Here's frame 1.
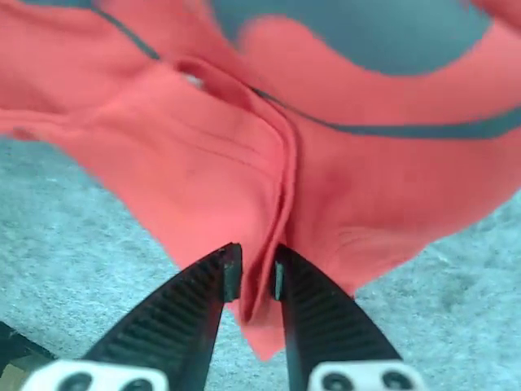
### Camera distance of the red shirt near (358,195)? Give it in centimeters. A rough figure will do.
The depth is 13 cm.

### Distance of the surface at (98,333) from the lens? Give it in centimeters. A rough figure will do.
It's about 23 cm away.

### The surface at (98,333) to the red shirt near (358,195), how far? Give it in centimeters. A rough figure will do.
Approximately 19 cm.

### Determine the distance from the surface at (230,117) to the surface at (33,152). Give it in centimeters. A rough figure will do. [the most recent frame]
Somewhere around 9 cm.

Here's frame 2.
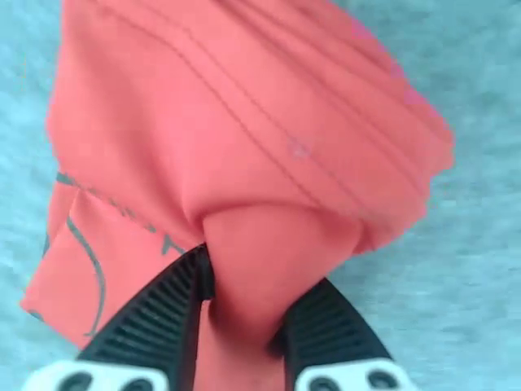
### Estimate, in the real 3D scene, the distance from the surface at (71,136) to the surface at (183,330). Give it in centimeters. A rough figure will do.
About 9 cm, straight-line.

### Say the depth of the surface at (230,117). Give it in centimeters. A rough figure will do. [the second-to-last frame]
About 12 cm from the camera.

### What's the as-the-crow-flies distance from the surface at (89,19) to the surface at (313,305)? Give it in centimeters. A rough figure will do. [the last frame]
Around 12 cm.

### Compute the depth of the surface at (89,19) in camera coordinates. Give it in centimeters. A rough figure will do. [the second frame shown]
Roughly 13 cm.

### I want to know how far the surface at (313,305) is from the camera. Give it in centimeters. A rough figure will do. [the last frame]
It's roughly 10 cm from the lens.

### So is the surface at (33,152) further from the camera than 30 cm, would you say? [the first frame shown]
no

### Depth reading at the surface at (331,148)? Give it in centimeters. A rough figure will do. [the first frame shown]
Roughly 12 cm from the viewpoint.

